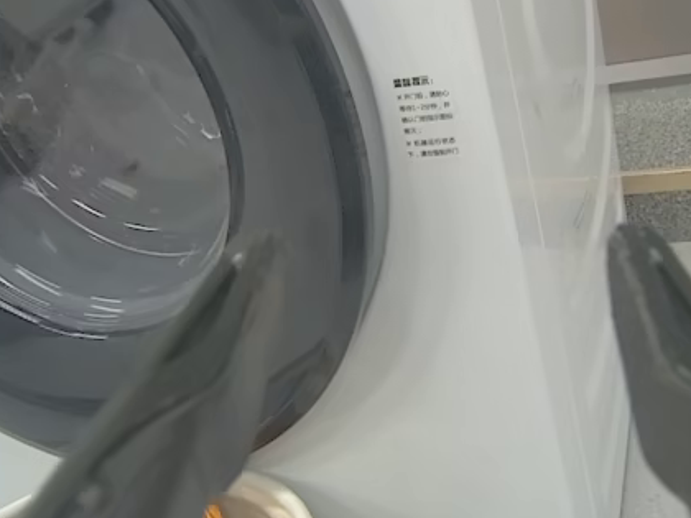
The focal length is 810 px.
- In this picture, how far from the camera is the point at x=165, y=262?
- Somewhere near 57.3 cm.
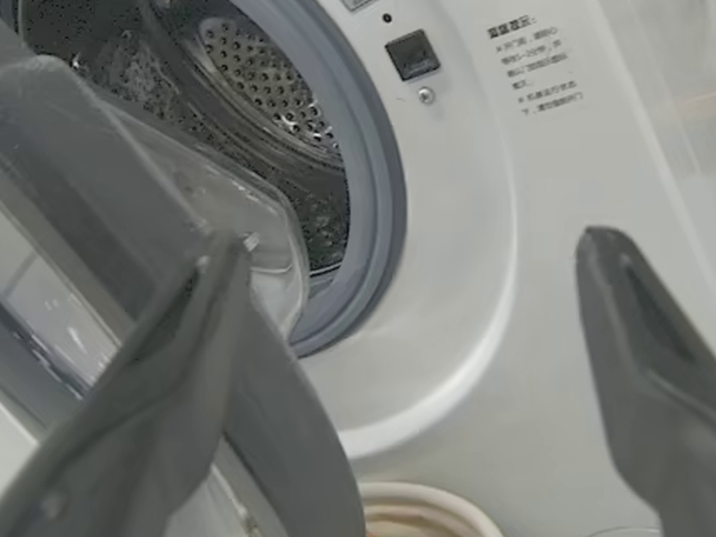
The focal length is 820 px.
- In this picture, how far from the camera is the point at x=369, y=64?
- Somewhere near 41.6 cm.
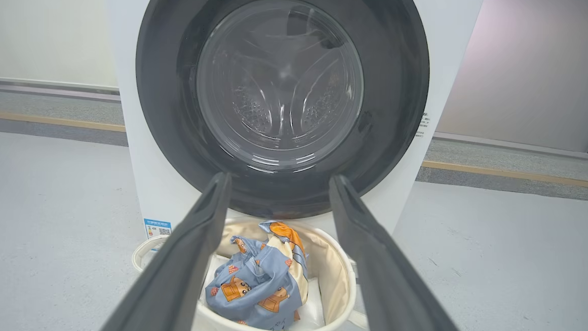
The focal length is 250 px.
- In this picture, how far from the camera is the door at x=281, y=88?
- Somewhere near 45.8 cm.
